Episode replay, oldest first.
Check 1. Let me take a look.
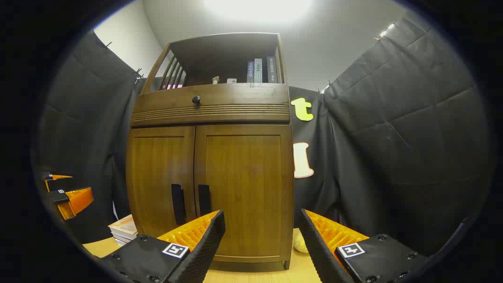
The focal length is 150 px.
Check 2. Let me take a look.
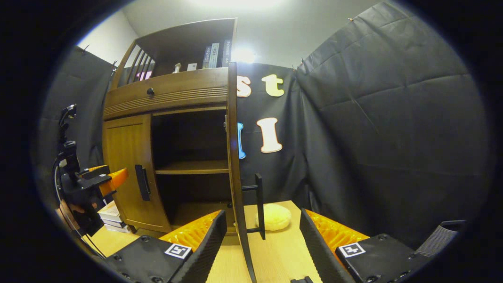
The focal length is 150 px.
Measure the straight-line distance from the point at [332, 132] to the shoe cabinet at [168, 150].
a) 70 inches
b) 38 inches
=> b)
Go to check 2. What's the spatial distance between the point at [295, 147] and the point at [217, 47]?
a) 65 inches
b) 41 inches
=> b)
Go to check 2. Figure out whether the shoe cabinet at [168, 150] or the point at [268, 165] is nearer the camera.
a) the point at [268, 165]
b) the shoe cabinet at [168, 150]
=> b)
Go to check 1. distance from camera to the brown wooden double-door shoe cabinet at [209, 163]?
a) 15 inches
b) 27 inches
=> a)
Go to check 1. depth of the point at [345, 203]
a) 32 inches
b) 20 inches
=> a)
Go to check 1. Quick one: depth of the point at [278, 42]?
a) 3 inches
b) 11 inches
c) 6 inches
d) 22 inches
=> d)
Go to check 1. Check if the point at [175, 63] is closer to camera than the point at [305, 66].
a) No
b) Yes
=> b)
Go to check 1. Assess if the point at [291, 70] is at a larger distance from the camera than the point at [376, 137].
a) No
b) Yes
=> b)
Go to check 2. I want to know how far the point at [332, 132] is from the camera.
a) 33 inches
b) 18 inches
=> a)
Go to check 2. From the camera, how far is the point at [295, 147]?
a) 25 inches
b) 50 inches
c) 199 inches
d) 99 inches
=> b)
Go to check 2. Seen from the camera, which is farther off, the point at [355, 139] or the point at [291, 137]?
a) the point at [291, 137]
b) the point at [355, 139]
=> a)
